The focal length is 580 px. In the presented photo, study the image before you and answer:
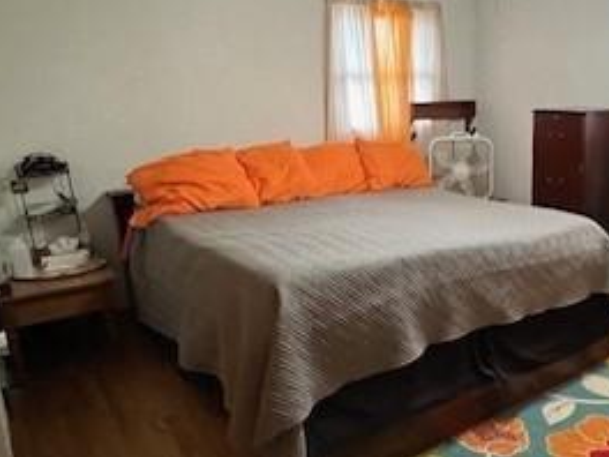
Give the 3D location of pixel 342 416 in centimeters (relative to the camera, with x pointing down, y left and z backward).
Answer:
(66, -15, -203)

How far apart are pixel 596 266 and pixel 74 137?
293 centimetres

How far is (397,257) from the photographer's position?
2144mm

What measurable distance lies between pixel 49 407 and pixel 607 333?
260 centimetres

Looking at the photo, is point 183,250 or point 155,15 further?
point 155,15

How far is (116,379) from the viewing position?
313cm

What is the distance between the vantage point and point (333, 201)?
349 centimetres

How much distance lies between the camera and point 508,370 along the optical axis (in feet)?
7.82

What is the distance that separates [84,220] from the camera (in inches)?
150

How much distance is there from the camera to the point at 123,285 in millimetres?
3812

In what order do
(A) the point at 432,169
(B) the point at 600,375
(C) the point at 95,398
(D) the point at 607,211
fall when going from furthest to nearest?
(A) the point at 432,169, (D) the point at 607,211, (C) the point at 95,398, (B) the point at 600,375

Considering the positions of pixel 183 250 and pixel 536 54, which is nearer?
pixel 183 250

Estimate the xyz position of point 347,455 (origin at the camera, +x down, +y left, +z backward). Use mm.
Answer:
(796, -167, -2032)

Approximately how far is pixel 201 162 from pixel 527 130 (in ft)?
8.05

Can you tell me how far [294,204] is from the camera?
11.5 ft

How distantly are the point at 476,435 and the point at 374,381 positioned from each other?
1.67 ft

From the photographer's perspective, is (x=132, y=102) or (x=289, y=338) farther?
(x=132, y=102)

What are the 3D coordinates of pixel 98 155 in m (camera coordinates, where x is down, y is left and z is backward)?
(-0.41, 1.10, -3.79)

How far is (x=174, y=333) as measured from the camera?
290 centimetres

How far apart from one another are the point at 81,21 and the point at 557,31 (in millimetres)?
2993

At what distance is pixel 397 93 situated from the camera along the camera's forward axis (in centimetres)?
437

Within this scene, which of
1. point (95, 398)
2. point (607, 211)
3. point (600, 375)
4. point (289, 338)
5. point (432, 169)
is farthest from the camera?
point (432, 169)

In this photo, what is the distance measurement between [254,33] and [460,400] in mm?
2770
